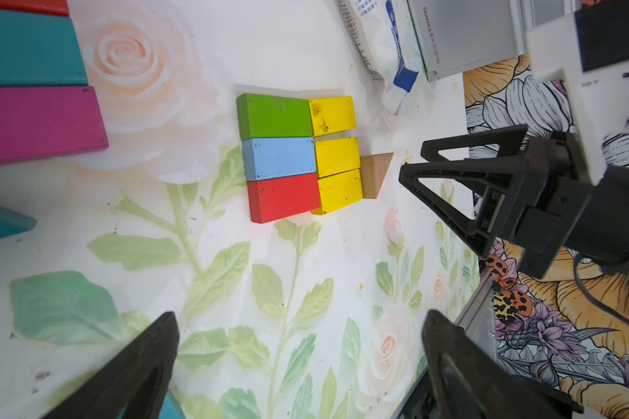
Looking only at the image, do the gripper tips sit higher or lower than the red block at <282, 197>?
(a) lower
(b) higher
(a)

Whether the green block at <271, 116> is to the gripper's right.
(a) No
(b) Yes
(a)

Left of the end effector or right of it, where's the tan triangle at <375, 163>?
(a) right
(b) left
(a)

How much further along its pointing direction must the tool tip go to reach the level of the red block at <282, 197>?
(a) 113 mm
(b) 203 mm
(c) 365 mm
(a)

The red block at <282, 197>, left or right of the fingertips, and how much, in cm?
left by 1.7 cm

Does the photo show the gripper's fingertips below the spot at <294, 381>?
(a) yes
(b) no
(b)

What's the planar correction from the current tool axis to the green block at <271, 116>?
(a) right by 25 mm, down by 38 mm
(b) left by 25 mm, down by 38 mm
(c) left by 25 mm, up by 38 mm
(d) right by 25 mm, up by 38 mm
(c)

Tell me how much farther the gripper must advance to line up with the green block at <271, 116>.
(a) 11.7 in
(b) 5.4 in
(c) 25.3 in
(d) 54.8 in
(b)

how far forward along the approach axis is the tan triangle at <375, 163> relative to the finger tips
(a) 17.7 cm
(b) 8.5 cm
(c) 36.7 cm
(a)

